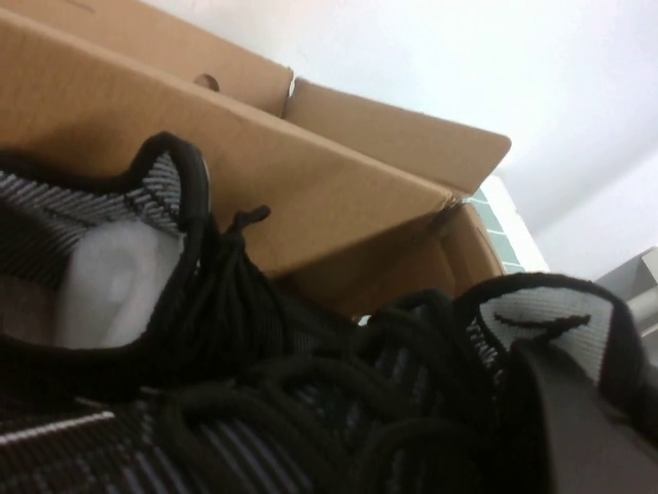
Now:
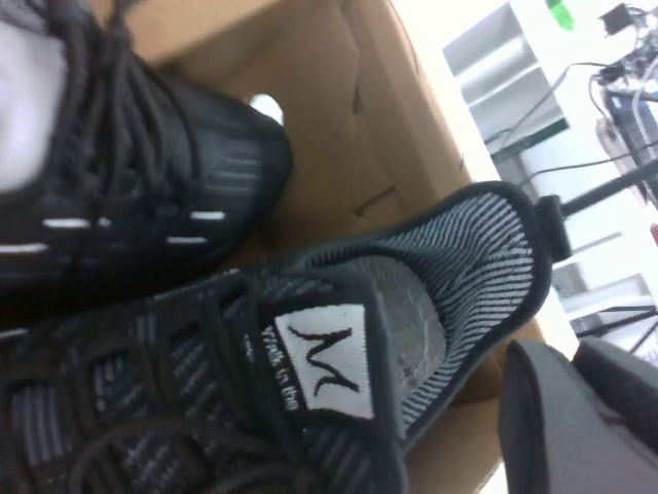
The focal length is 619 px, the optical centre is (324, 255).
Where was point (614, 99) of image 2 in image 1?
out of view
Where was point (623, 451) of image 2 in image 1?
on the gripper
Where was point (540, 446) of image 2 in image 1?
on the gripper
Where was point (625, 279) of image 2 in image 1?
out of view
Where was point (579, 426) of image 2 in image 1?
on the gripper
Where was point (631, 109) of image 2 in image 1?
out of view
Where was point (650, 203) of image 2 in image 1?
out of view
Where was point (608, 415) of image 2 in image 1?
on the gripper
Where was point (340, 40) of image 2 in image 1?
[435, 266]
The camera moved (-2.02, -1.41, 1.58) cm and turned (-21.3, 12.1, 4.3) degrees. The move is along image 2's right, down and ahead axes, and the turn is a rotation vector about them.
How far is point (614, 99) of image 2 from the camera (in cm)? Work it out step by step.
Match in image 1: out of view, so can't triangulate
Depth by eye ≈ 97.4 cm
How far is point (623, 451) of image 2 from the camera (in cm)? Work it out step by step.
Match in image 1: it moves with the camera, so can't triangulate
Depth by eye ≈ 7.2 cm
